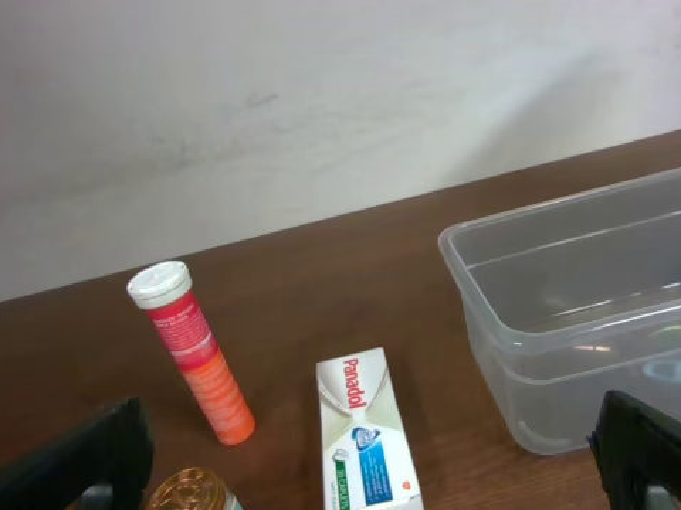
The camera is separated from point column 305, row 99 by 22 in.
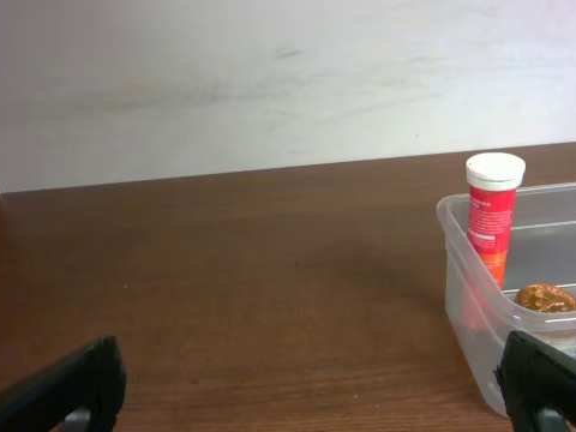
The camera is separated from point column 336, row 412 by 10 in.
